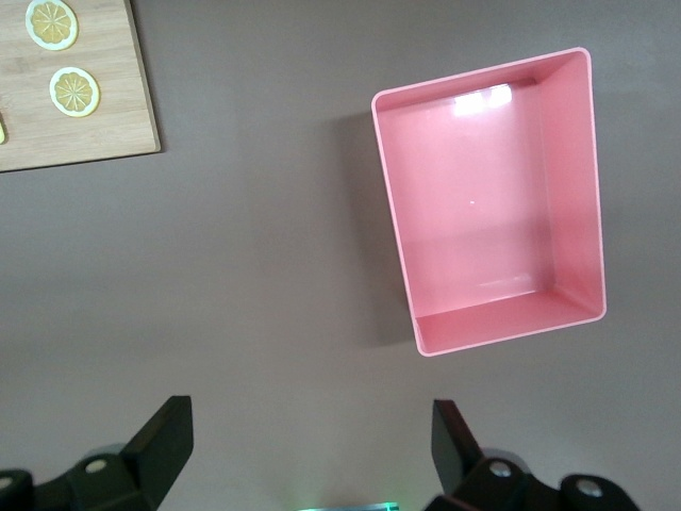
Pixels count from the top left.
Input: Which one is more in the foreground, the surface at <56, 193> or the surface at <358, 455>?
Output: The surface at <56, 193>.
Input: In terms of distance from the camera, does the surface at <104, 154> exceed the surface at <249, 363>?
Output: No.
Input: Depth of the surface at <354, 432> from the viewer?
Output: Approximately 65.8 centimeters.
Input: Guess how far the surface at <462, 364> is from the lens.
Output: Approximately 63.4 centimeters.
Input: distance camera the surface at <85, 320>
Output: Approximately 60.2 centimeters.
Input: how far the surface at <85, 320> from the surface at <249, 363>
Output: Approximately 24.8 centimeters.
